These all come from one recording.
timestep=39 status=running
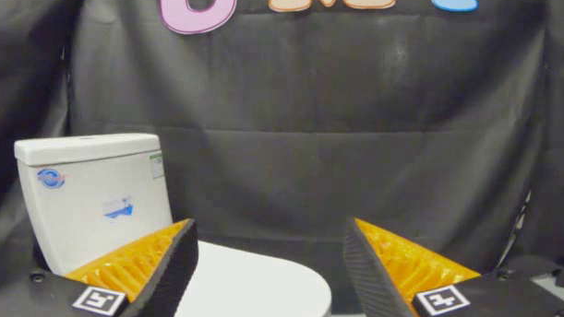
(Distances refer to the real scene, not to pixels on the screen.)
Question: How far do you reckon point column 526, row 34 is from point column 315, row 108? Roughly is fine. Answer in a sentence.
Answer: Taking depth into account, point column 526, row 34 and point column 315, row 108 are 75 cm apart.

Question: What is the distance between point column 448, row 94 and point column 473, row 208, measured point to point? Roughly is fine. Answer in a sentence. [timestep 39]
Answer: The Euclidean distance from point column 448, row 94 to point column 473, row 208 measures 40 cm.

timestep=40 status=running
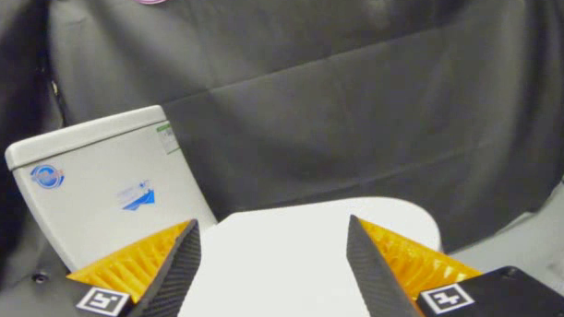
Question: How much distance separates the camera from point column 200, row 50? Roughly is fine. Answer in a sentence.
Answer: Point column 200, row 50 lies at roughly 71 cm from the camera.

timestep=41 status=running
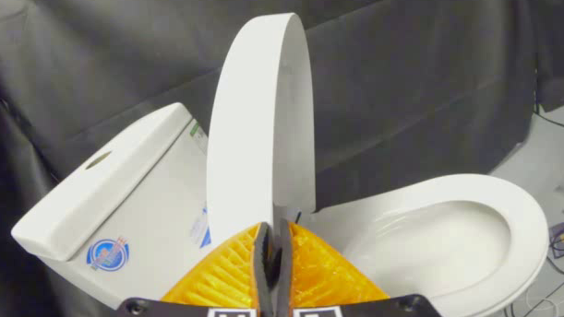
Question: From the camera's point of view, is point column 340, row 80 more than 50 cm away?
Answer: Yep.

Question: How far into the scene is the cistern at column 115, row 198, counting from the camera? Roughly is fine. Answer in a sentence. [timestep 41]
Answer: The range from the camera to the cistern at column 115, row 198 is 28 cm.

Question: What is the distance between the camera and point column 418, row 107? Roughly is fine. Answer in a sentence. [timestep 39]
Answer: The estimated depth of point column 418, row 107 from the camera is 76 cm.

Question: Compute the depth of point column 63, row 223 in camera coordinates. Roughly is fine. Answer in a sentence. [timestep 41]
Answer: Point column 63, row 223 is at a depth of 21 cm.

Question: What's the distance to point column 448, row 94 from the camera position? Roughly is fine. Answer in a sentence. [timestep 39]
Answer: Point column 448, row 94 sits 74 cm from the camera.

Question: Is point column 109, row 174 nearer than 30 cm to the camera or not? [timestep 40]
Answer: Nope.

